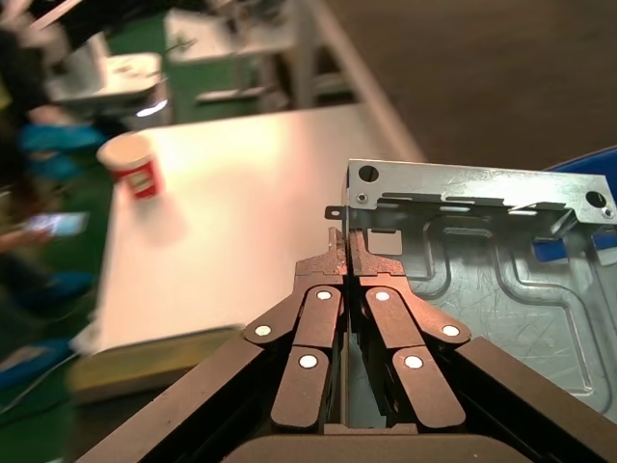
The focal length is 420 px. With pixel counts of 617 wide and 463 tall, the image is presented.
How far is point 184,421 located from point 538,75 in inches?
28.88

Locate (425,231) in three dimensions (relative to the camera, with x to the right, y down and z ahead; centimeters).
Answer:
(5.0, 0.0, 17.9)

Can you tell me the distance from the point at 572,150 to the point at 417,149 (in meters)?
0.188

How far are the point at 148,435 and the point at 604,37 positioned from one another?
91.9cm

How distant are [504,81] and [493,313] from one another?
58.2 cm

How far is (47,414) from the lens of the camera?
1.311 meters

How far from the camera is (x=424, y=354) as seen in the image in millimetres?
91

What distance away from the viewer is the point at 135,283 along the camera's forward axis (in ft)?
2.290

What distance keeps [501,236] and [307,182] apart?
668 millimetres

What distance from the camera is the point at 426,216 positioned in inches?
7.04

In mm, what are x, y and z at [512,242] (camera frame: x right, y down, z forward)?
(87, 5, 177)

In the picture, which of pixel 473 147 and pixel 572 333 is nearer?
pixel 572 333

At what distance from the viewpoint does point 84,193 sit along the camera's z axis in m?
1.945

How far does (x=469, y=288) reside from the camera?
0.170 m

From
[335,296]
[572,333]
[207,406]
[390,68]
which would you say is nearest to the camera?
[207,406]

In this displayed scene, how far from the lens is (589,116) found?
56.0 cm

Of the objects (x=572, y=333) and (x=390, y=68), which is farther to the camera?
(x=390, y=68)

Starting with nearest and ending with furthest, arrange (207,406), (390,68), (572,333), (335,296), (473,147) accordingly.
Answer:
(207,406), (335,296), (572,333), (473,147), (390,68)

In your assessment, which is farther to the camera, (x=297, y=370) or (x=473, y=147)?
(x=473, y=147)

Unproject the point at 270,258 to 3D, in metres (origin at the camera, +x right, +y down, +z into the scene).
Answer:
(-0.064, 0.047, 0.713)

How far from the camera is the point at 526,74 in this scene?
64.3 centimetres

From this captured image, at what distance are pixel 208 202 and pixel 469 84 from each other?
1.653 feet

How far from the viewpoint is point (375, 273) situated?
5.06 inches
